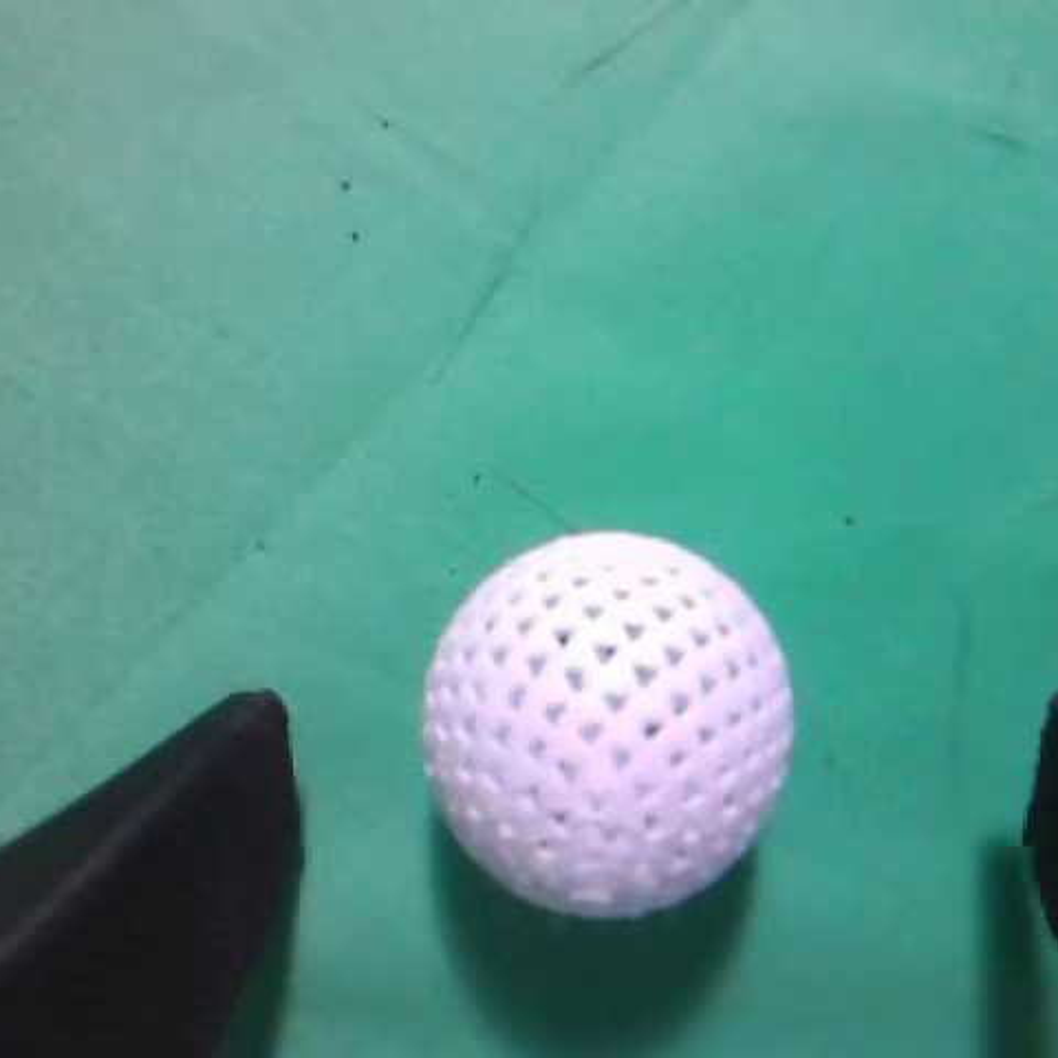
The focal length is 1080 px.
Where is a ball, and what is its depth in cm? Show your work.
Location: (611, 719)
Edges: (608, 532), (608, 915)
Size in the image = 915 − 532 = 383 px
Real size ≈ 3.8 cm
Depth = focal length × real size / size in the image = 1080 × 3.8 / 383 = 10.7 cm
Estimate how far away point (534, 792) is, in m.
0.101
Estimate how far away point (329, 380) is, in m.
0.142
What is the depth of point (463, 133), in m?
0.148
